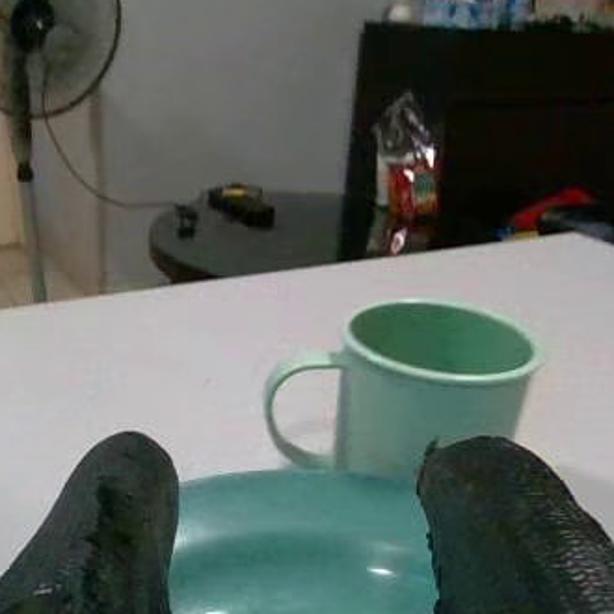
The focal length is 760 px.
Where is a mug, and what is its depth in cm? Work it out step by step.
Pixel: (423, 382)
Opposite edges: (274, 372), (522, 402)
Span in pixels = √((522 - 274)² + (402 - 372)²) = 250 px
Physical span ≈ 10.0 cm
Distance from the camera = focal length × physical span / span in pixels = 760 × 10.0 / 250 = 30.4 cm
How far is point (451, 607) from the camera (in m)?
0.082
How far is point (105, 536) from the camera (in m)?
0.071
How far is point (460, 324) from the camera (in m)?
0.338
